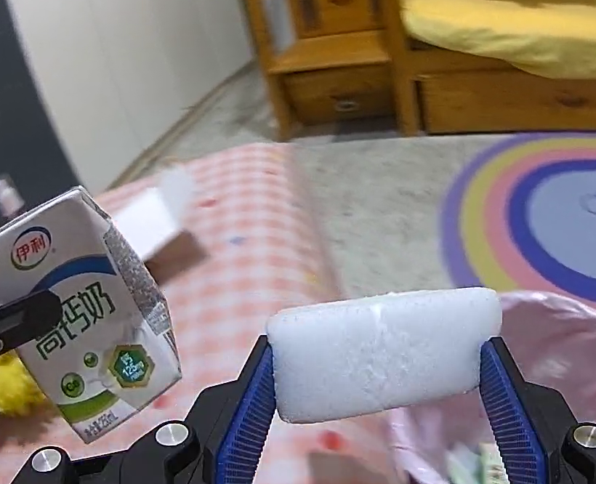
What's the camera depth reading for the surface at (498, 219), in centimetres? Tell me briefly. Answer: 98.0 cm.
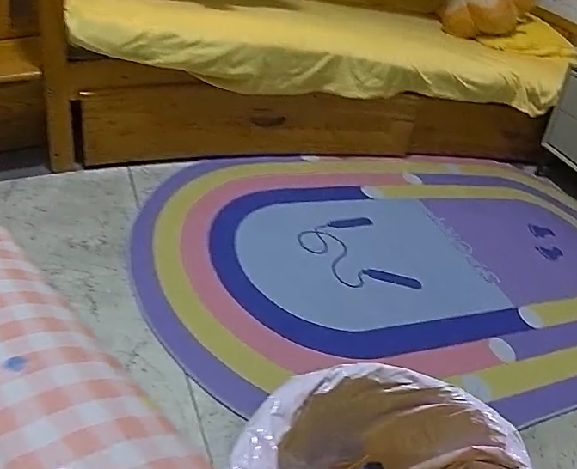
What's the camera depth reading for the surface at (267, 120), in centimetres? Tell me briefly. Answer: 138.5 cm.
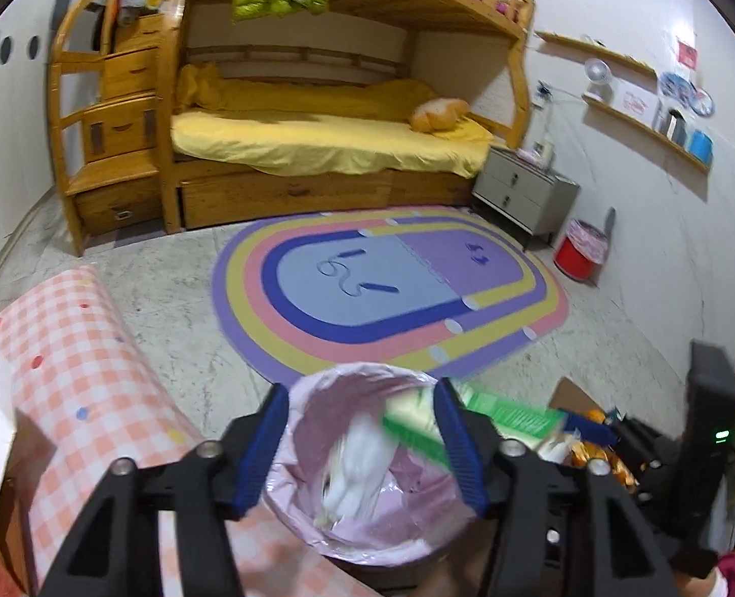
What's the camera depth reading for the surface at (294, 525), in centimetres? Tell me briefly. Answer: 24.2 cm.
